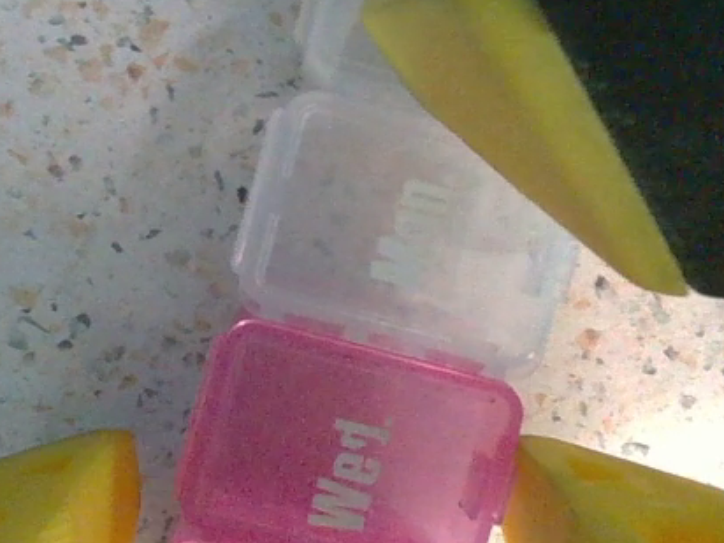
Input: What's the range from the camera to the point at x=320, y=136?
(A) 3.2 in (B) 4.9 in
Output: A
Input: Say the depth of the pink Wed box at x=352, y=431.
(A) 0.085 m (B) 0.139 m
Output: A
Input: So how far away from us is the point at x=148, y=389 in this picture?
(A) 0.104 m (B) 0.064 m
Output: A
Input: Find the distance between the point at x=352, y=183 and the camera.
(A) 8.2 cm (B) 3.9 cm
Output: A
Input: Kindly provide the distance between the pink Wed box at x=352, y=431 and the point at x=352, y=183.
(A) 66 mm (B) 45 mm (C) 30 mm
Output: C
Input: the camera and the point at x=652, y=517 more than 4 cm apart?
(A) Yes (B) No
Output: A
